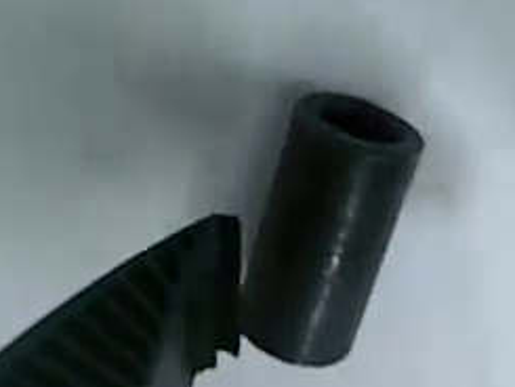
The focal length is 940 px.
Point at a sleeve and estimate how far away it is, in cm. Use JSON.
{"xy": [328, 226], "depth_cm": 11.8}
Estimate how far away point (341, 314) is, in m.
0.12
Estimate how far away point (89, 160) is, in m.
0.13
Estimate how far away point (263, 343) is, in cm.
12.7
